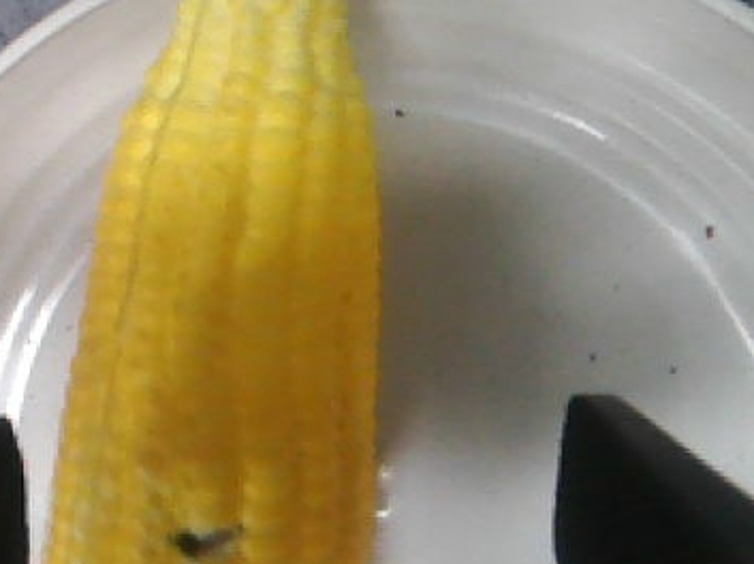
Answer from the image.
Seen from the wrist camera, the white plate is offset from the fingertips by 6.1 cm right.
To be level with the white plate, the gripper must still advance 6.3 cm.
